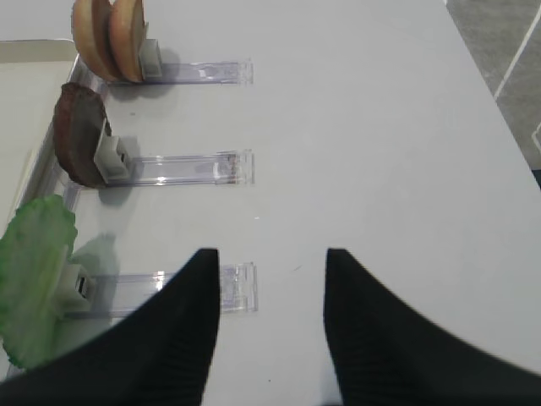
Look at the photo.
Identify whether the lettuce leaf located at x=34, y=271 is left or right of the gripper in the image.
left
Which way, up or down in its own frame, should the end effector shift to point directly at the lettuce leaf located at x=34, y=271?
down
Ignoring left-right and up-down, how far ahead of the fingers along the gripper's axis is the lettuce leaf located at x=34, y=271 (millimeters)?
125 mm
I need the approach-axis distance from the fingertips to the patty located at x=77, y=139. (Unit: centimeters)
22.1 cm
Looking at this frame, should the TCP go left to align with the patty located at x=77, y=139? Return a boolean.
true
